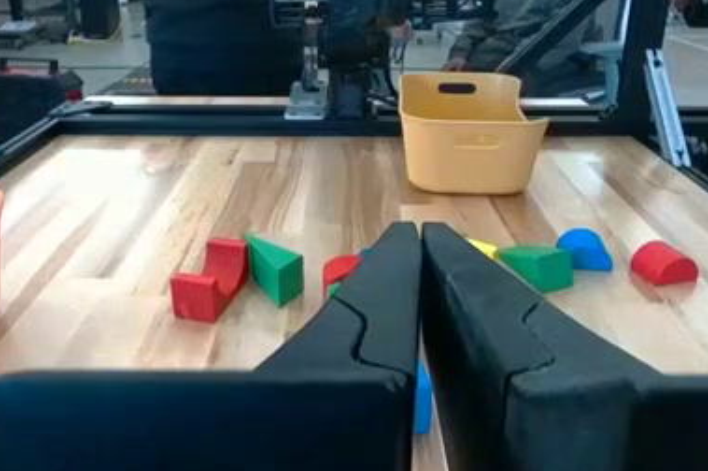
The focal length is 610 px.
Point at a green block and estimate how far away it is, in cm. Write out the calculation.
Pixel: (275, 264)
Edge pixels: (272, 243), (282, 306)
Size in pixels = √((282 - 272)² + (306 - 243)²) = 64 px
Real size ≈ 4.4 cm
Depth = focal length · real size / size in pixels = 610 · 4.4 / 64 = 41.9 cm
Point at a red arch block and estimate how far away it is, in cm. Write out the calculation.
Pixel: (204, 292)
Edge pixels: (177, 315), (246, 247)
Size in pixels = √((246 - 177)² + (315 - 247)²) = 97 px
Real size ≈ 6.6 cm
Depth = focal length · real size / size in pixels = 610 · 6.6 / 97 = 41.5 cm
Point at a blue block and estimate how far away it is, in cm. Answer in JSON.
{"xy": [581, 242], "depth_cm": 46.8}
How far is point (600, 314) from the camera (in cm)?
40.4
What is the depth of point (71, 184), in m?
0.610
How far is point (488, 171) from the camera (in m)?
0.568
